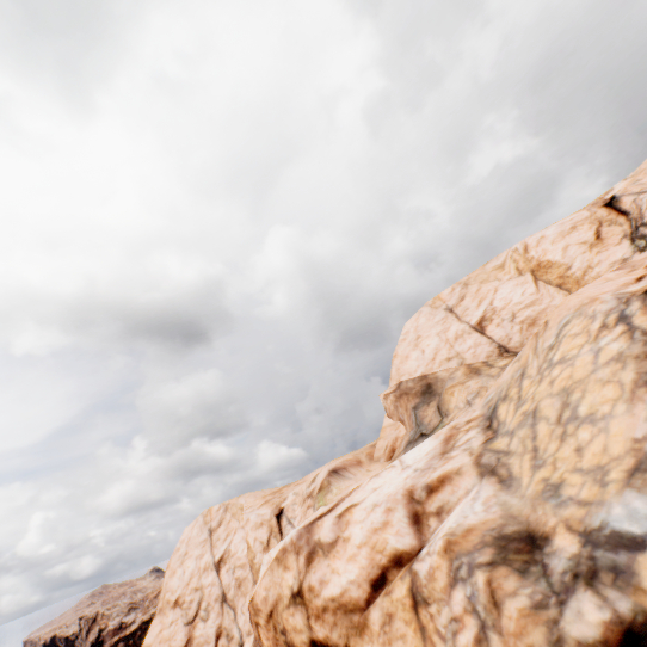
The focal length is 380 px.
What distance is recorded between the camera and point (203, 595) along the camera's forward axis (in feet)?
138

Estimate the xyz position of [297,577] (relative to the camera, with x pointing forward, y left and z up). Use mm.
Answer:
(14235, 983, -9539)

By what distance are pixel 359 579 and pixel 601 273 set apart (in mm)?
24854

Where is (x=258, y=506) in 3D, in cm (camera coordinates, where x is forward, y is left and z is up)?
(4000, 694, -1944)

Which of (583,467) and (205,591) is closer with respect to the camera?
(583,467)

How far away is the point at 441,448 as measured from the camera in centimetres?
1459

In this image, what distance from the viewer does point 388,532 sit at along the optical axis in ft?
42.9

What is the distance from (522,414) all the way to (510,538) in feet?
12.8

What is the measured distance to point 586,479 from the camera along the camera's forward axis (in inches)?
368

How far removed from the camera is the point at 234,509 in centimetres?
4634

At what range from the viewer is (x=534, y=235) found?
102 ft

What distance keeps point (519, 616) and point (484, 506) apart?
275cm

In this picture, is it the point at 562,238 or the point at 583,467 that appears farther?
the point at 562,238

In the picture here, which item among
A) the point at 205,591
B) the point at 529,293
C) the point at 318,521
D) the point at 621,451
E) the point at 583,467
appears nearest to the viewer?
the point at 621,451

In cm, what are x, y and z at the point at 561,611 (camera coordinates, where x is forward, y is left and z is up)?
(819, -498, -606)

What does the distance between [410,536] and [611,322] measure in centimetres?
891

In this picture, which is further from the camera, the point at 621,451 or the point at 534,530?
the point at 534,530

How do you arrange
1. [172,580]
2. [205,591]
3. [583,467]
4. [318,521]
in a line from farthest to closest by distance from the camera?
1. [172,580]
2. [205,591]
3. [318,521]
4. [583,467]

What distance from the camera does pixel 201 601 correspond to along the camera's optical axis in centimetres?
4173

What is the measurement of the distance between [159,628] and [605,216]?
194 feet

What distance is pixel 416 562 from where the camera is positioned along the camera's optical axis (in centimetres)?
1117

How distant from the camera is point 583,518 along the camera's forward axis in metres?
8.89

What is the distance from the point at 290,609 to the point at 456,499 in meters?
7.62
